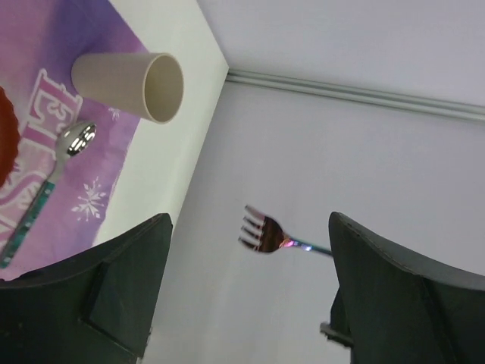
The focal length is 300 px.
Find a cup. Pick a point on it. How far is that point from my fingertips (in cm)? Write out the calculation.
Where the fingertips would meet: pixel (248, 220), depth ≈ 14.9 cm
Cup: pixel (139, 83), depth ≈ 33.7 cm
Ahead = object depth - fingertip depth = 33.7 - 14.9 = 18.8 cm
Right of the fingertips ≈ -12.4 cm
Down from the fingertips ≈ -13.2 cm
Total distance = √(ahead² + right² + down²) = √(18.8² + (-12.4)² + (-13.2)²) = 26.1 cm
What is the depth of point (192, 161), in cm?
76.4
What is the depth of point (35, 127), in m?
0.35
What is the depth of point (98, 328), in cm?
8.0
